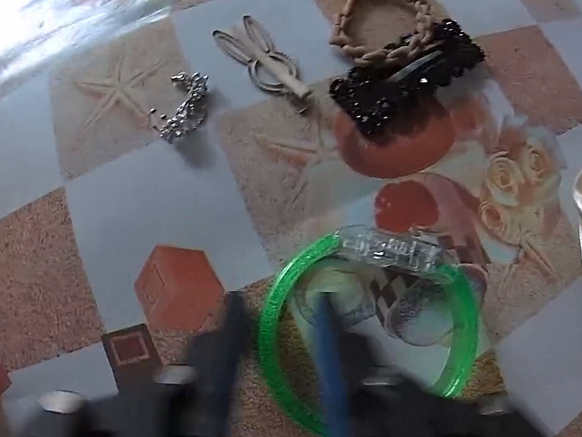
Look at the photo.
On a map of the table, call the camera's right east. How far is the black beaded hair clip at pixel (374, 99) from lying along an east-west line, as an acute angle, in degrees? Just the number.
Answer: 37
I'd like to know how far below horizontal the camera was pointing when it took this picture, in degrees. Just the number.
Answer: 77
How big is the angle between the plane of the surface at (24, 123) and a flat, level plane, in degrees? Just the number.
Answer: 0
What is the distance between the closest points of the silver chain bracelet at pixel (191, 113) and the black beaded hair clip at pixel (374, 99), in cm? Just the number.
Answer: 5.0
